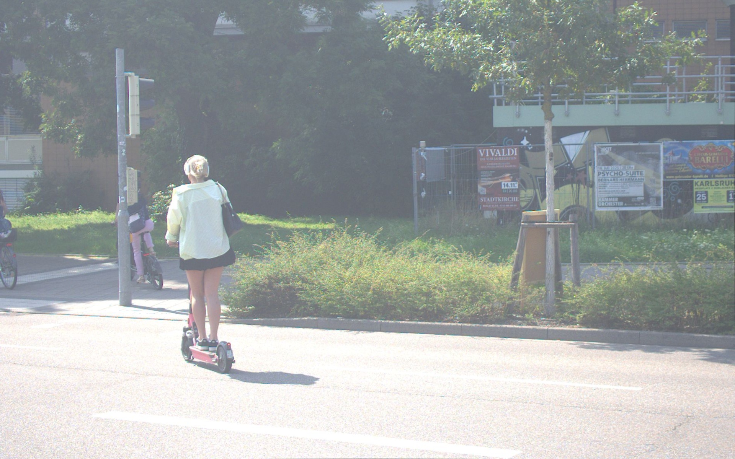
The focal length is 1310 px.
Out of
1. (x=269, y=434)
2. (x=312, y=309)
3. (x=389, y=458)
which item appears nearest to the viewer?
(x=389, y=458)

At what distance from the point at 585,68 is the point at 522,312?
2849mm

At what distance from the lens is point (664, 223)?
969 inches

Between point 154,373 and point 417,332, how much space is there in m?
4.11

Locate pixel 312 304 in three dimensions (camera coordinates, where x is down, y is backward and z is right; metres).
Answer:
(0.97, -16.00, -0.65)

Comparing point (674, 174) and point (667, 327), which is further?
point (674, 174)

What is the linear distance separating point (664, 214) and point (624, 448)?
1702cm

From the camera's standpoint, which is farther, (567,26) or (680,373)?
(567,26)

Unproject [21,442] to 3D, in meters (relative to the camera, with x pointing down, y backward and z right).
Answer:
(1.36, -8.23, -2.15)

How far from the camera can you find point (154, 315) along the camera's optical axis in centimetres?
1704

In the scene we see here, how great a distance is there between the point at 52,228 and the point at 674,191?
55.3 feet

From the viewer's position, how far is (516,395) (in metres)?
10.4

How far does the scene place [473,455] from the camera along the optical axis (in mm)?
7823

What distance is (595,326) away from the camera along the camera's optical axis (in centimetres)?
1431

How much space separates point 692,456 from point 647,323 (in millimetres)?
6027

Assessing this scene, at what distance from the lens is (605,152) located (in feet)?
77.7

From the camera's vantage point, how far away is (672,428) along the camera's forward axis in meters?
8.89

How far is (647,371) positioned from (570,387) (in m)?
1.35

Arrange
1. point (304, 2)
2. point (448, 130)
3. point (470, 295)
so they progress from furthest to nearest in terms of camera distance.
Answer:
point (448, 130) → point (304, 2) → point (470, 295)

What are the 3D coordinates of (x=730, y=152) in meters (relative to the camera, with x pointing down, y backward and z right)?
(-1.30, -23.44, 6.53)

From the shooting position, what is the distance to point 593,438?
8.56m

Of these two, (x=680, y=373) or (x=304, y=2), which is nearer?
(x=680, y=373)

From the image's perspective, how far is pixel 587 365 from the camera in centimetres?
1213
